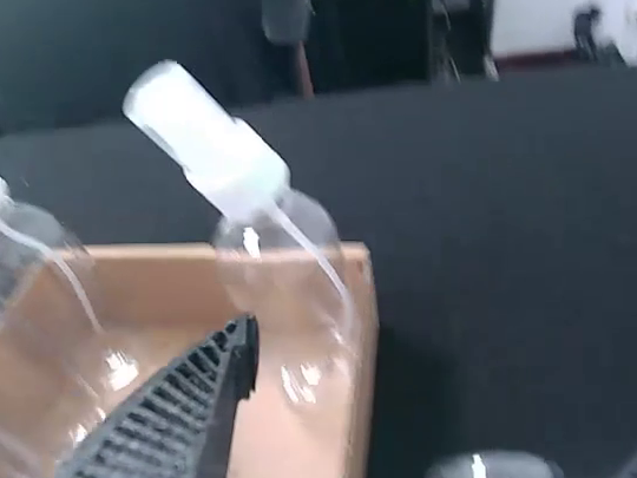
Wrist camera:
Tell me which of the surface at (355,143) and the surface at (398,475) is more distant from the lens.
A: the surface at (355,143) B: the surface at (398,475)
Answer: A
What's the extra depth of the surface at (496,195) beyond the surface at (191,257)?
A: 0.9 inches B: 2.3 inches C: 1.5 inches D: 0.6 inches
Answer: B
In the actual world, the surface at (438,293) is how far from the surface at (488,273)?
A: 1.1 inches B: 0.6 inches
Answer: A
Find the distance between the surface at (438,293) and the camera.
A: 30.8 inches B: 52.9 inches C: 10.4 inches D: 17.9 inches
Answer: C
